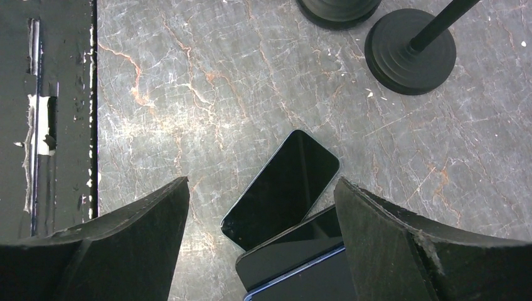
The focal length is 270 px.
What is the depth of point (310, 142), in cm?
31.4
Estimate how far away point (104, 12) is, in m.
0.34
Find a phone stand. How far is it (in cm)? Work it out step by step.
Location: (411, 47)
Opposite edges: (376, 23), (455, 52)
Size in the image = sqrt((455 - 376)**2 + (52 - 23)**2) = 84 px
Actual size ~ 10.4 cm
Depth = focal length * actual size / size in the image = 270 * 10.4 / 84 = 33.4 cm
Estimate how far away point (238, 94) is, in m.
0.33
